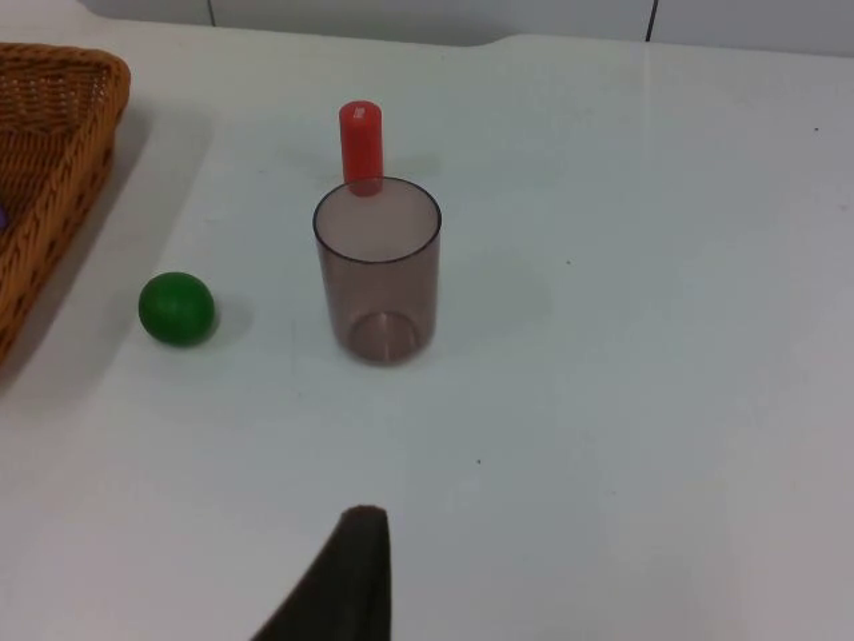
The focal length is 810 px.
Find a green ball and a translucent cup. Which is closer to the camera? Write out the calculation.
Green ball: pixel (176, 309), depth ≈ 47.9 cm
Translucent cup: pixel (376, 274), depth ≈ 41.7 cm
Compare the depths: 41.7 < 47.9
Closer: translucent cup
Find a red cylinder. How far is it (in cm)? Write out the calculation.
Pixel: (360, 144)
Edges: (340, 142), (381, 141)
Span in pixels = √((381 − 340)² + (142 − 141)²) = 41 px
Actual span ≈ 2.9 cm
Depth = focal length × actual span / span in pixels = 810 × 2.9 / 41 = 57.3 cm
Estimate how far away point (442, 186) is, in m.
0.607
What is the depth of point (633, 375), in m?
0.491
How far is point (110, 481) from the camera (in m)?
0.443
